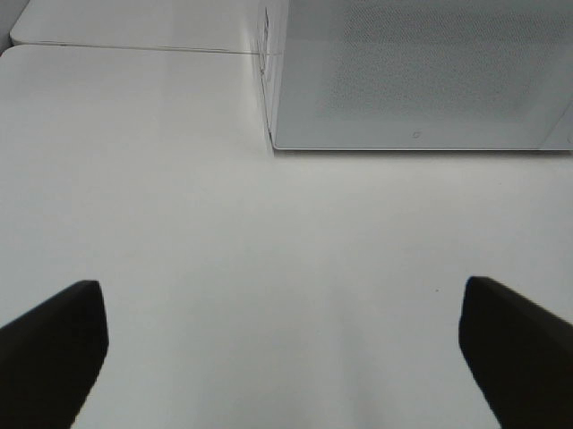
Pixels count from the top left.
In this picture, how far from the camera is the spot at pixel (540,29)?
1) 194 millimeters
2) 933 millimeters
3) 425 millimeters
3)
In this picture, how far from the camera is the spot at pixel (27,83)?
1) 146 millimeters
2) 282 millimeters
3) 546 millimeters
3)
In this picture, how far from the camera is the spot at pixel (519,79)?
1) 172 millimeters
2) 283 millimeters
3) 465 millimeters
3)
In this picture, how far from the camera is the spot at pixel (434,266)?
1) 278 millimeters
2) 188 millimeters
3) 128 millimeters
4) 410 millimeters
4)
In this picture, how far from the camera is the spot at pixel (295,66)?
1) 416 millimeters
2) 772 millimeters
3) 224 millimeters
1)
